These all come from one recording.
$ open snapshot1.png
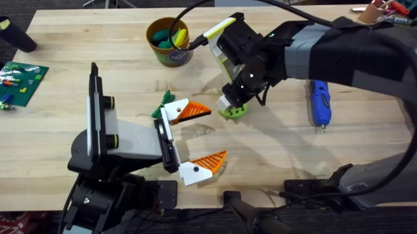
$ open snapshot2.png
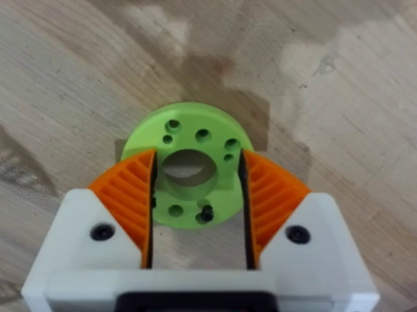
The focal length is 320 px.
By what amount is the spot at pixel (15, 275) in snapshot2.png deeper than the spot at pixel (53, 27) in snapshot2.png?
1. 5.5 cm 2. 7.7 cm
2
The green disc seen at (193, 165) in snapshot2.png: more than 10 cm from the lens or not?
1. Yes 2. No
1
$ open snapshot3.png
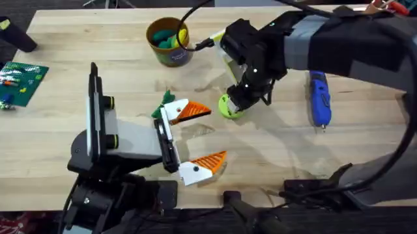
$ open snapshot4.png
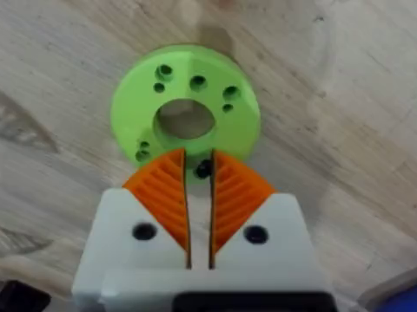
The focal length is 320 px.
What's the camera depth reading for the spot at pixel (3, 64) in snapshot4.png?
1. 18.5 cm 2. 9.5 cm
1
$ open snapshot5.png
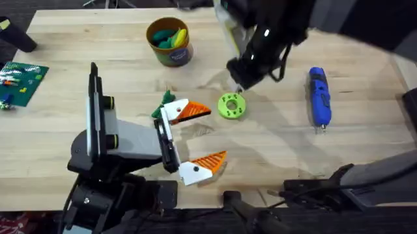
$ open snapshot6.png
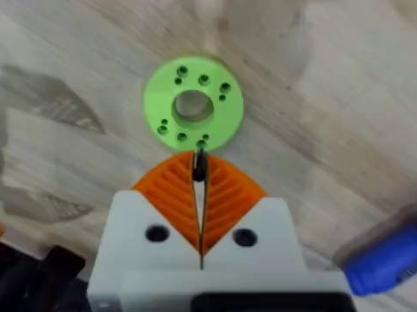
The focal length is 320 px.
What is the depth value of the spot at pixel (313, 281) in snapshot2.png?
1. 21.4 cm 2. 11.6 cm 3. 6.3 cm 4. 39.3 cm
2
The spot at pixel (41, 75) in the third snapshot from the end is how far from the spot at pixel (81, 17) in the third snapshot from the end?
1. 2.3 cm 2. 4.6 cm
2
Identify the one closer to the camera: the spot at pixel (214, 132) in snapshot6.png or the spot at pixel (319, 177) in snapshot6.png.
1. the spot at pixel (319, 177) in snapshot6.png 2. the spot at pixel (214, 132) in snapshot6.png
2
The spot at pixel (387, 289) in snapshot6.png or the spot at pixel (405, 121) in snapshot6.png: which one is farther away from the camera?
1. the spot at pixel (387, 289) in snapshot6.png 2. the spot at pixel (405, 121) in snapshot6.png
1
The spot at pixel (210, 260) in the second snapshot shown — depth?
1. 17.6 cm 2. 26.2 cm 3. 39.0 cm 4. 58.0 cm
2
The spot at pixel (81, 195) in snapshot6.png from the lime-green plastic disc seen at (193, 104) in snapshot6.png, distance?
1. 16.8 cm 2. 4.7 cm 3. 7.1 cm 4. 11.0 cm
1
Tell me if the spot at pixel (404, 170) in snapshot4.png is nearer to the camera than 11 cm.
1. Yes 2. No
2
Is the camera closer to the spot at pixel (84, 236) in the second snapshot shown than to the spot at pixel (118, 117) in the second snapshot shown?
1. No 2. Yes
2
